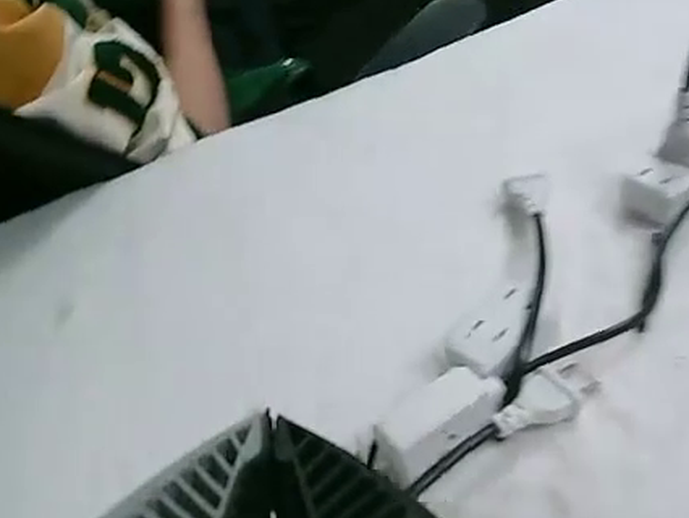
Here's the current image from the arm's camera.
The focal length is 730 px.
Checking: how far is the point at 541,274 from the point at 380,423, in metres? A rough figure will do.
0.10 metres
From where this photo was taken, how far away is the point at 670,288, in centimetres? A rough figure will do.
31 centimetres
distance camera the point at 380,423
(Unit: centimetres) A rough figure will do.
28 centimetres
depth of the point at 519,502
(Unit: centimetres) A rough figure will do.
27 centimetres
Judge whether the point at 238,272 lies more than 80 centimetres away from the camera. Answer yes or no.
no
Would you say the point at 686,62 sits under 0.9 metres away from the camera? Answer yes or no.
yes
